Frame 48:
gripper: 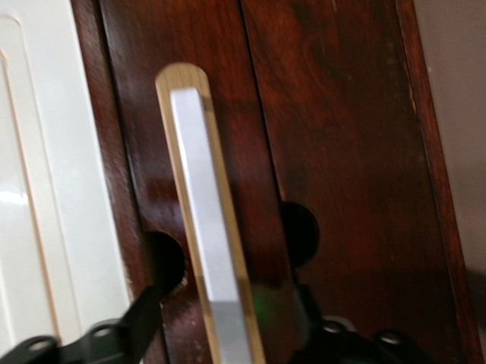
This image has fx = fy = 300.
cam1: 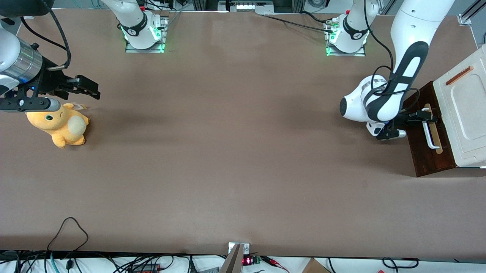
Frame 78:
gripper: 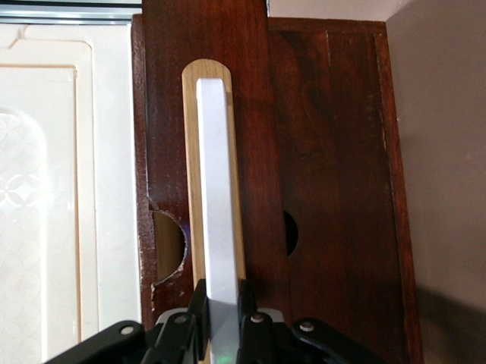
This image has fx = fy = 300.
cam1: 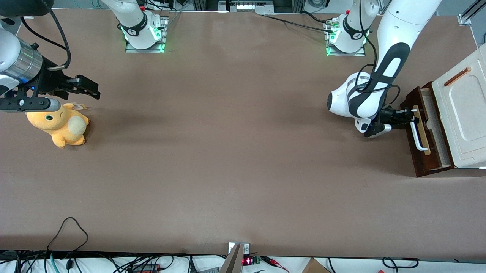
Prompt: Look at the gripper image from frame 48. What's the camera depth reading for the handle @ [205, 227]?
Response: 14.0 cm

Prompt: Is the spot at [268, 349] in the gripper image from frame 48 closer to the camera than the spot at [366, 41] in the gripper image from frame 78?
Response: yes

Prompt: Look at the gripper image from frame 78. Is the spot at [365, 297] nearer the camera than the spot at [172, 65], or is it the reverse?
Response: the spot at [172, 65]

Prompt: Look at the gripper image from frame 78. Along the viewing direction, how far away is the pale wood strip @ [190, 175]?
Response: 16.4 cm

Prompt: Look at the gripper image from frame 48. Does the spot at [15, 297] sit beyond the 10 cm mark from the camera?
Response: yes

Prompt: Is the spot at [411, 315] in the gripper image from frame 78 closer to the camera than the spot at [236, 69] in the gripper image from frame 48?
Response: no

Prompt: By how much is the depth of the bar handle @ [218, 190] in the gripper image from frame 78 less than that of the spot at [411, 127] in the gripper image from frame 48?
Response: 3.5 cm

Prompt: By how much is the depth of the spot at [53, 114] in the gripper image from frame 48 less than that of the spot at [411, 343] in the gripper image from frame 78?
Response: 6.1 cm

